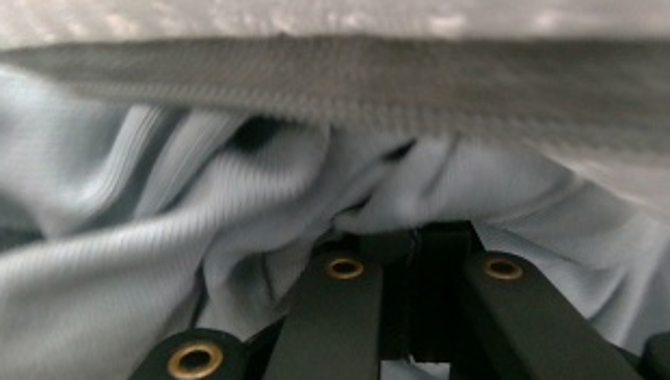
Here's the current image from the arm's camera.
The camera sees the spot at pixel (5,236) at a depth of 90 millimeters.
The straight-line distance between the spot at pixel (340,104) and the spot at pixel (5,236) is 70 millimeters.
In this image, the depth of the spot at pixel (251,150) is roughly 80 millimeters.
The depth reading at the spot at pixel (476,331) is 67 millimeters.
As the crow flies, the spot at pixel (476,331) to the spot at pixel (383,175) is 29 millimeters.
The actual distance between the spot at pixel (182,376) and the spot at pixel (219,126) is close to 39 millimeters.
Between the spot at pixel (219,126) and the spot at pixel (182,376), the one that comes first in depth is the spot at pixel (182,376).
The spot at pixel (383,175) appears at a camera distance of 81 millimeters.
